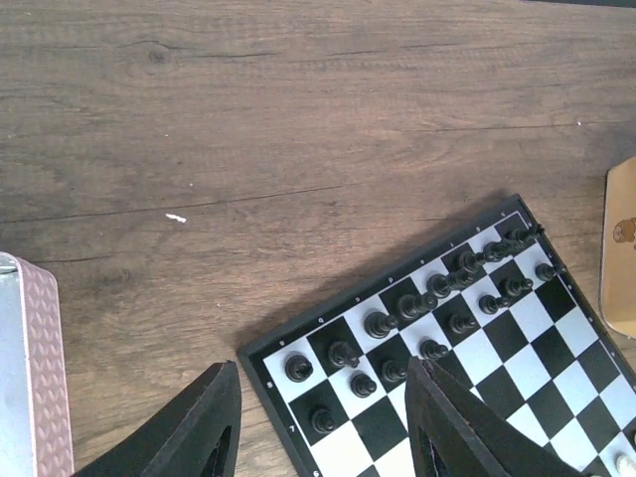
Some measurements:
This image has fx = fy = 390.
point (366, 178) vs point (476, 393) depth delta: 4.9 centimeters.
point (514, 362) depth value: 30.3 centimeters.
real distance point (366, 178) to point (64, 401): 26.9 centimeters.
Distance (point (476, 393), point (551, 283)): 12.1 centimeters.
camera depth of point (551, 283): 33.3 centimeters.
point (186, 224) depth value: 29.1 centimeters.
depth of point (377, 313): 28.1 centimeters.
point (64, 401) depth: 23.5 centimeters.
